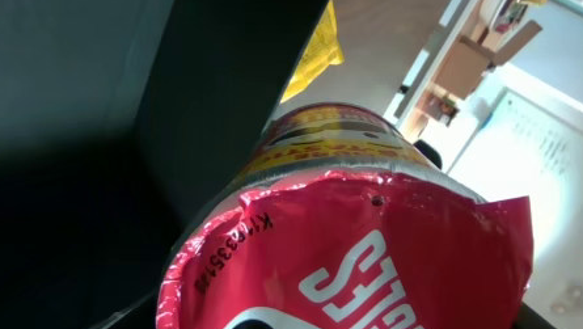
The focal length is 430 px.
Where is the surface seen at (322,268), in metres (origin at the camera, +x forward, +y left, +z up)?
(0.070, -0.005, -0.017)

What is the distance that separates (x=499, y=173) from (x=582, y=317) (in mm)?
1087

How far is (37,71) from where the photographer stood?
0.612 ft

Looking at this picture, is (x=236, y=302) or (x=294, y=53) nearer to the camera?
(x=236, y=302)

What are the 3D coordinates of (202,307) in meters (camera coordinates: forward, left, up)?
(0.071, 0.014, -0.023)

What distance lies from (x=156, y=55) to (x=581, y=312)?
3354 millimetres

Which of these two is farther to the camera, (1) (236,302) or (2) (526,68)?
(2) (526,68)

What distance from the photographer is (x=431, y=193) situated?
6.9cm

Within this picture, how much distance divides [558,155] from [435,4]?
256.7 centimetres

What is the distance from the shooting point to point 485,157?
298.3cm

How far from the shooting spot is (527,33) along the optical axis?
1.073 metres

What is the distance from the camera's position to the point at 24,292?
193mm

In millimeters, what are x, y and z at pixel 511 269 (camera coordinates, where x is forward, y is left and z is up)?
(68, -37, -17)

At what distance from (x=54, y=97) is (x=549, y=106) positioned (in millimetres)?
3159

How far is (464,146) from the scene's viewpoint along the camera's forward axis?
300.5 centimetres

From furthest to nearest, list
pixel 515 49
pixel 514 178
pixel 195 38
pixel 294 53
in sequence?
1. pixel 514 178
2. pixel 515 49
3. pixel 195 38
4. pixel 294 53

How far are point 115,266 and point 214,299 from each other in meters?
0.171

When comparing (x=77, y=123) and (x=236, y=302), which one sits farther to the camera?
(x=77, y=123)

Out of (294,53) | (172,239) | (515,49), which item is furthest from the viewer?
(515,49)

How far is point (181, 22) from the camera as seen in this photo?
0.730 feet

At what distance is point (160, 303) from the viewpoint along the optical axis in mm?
72

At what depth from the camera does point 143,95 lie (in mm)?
247

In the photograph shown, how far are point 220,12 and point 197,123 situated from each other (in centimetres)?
5.9
